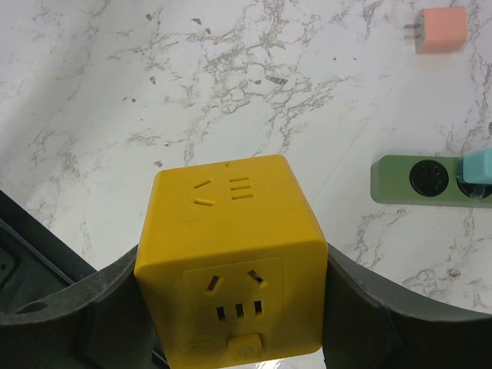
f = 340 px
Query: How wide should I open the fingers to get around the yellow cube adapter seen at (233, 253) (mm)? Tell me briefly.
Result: To fit around the yellow cube adapter seen at (233, 253), the fingers should spread 58 millimeters.
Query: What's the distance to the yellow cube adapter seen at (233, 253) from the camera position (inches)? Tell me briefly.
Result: The camera sees the yellow cube adapter seen at (233, 253) at a depth of 3.9 inches.
